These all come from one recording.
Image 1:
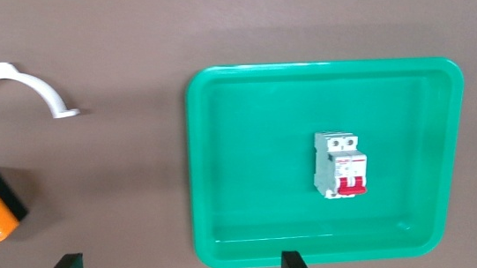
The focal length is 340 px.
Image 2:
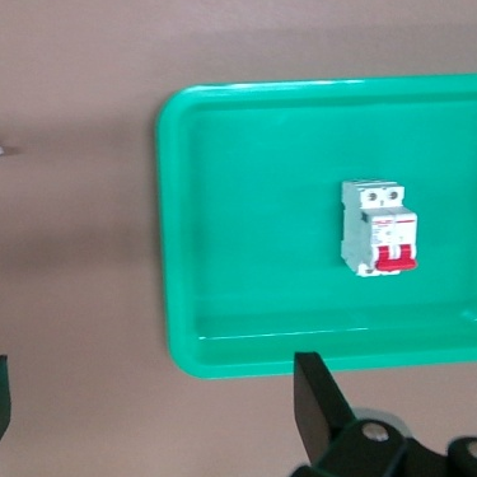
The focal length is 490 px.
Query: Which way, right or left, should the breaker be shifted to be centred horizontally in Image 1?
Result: left
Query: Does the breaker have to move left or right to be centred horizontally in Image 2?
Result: left
